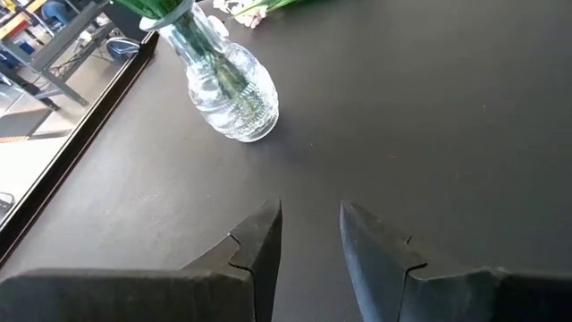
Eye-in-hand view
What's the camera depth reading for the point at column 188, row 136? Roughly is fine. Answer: around 34 centimetres
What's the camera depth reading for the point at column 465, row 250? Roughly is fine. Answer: around 16 centimetres
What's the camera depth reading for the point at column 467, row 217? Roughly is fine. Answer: around 17 centimetres
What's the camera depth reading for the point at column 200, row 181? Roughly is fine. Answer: around 29 centimetres
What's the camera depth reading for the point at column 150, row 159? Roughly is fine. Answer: around 34 centimetres
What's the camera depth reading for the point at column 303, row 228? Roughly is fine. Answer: around 21 centimetres
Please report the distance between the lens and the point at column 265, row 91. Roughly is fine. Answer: around 28 centimetres
